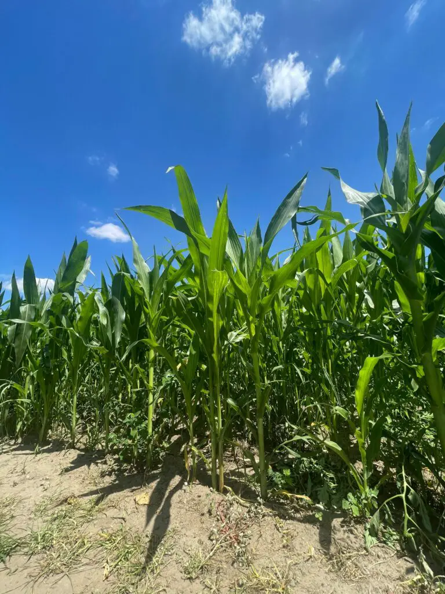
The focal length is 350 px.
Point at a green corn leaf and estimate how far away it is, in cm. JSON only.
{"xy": [402, 165], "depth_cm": 147.8}
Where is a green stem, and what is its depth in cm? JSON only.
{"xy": [260, 426], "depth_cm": 168.9}
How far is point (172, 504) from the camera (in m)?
1.773
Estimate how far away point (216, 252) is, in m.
1.624
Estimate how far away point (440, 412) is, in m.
1.370
